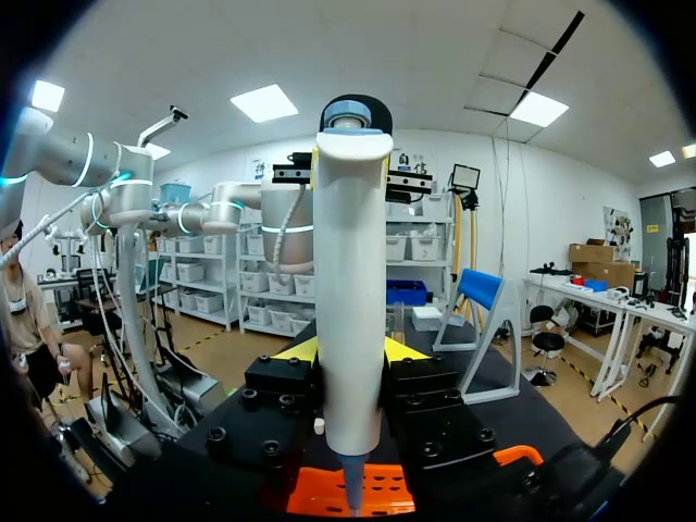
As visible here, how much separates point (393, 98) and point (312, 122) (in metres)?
1.089

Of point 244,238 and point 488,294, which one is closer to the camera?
point 488,294

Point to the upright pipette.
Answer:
(350,273)

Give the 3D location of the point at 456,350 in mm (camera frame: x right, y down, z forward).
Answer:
(330, 310, 634)

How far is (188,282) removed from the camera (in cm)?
264.8

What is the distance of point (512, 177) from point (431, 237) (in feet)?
5.623

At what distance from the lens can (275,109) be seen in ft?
6.913

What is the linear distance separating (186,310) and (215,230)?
2.936m

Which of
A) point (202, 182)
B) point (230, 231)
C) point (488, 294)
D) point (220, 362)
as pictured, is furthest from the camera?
point (202, 182)

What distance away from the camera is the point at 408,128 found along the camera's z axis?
2.613m

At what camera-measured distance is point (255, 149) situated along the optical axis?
9.873 feet

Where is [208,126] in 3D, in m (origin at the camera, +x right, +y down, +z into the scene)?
(-1.931, -1.696, 2.266)

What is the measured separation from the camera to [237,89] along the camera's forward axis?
1.662 meters

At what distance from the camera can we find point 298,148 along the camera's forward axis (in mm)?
2888

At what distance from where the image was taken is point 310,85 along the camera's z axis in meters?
1.780

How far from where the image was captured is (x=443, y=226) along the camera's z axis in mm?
2451

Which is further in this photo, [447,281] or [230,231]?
[447,281]

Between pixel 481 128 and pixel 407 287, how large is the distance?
2.250 metres
